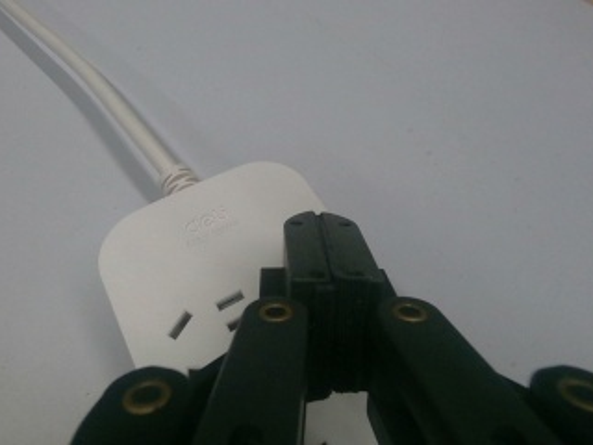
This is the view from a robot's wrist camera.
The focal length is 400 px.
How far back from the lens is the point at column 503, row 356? 13.9 cm
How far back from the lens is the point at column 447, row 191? 17.2 cm
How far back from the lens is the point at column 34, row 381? 12.1 cm
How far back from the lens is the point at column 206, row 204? 12.1 cm
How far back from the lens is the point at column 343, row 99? 19.4 cm
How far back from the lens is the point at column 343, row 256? 8.0 cm
